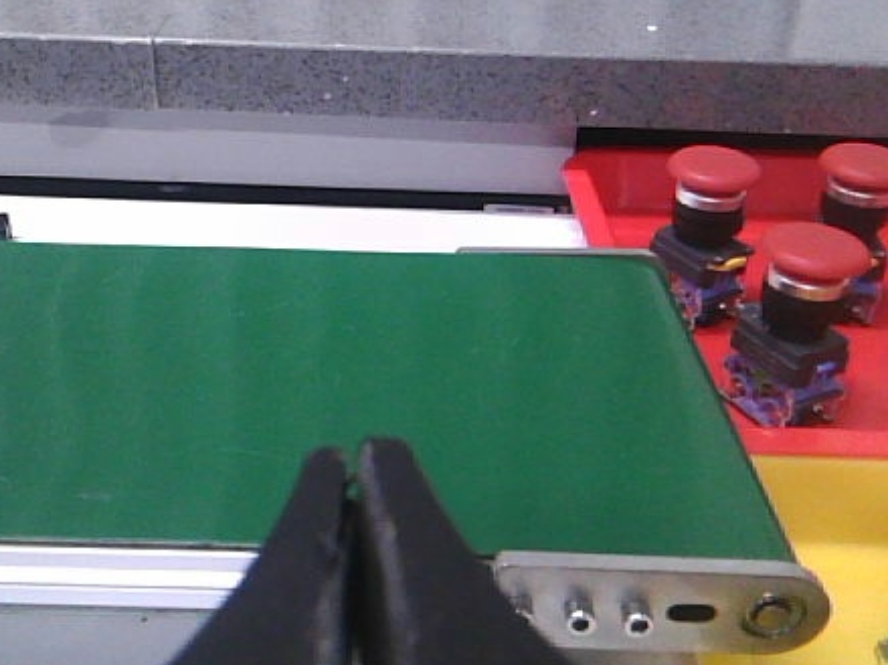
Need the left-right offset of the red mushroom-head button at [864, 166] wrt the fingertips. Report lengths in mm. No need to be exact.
Right: 212 millimetres.
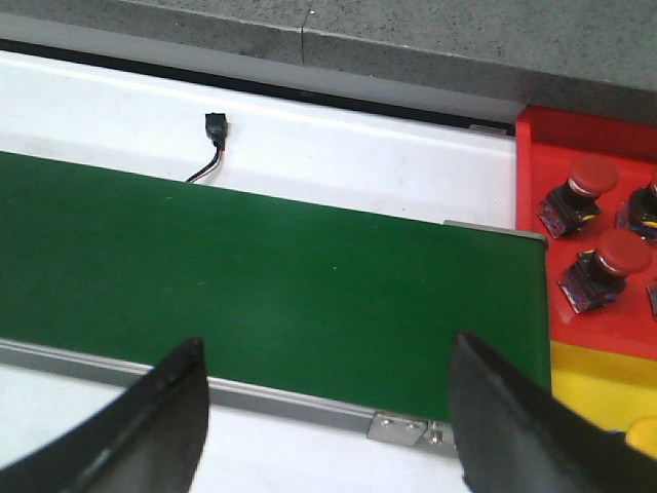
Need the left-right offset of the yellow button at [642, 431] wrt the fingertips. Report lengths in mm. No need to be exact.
Right: 185 millimetres.
